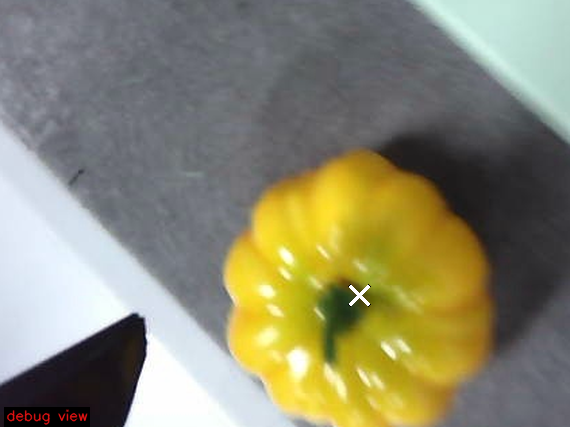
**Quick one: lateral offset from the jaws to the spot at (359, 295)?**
Left 0.4 cm

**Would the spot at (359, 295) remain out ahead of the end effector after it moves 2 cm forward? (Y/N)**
Y

